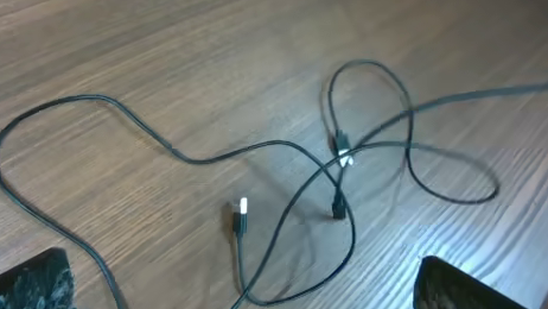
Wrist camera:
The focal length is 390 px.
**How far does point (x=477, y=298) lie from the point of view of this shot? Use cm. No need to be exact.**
Around 8 cm.

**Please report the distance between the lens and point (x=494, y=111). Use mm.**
Around 534 mm.

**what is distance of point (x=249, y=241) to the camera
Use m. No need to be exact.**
Around 0.33 m.

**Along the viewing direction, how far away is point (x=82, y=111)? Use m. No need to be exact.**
Around 0.30 m.

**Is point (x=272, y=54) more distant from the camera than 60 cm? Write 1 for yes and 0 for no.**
0

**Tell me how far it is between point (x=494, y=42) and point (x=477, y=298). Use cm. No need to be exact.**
Around 61 cm.

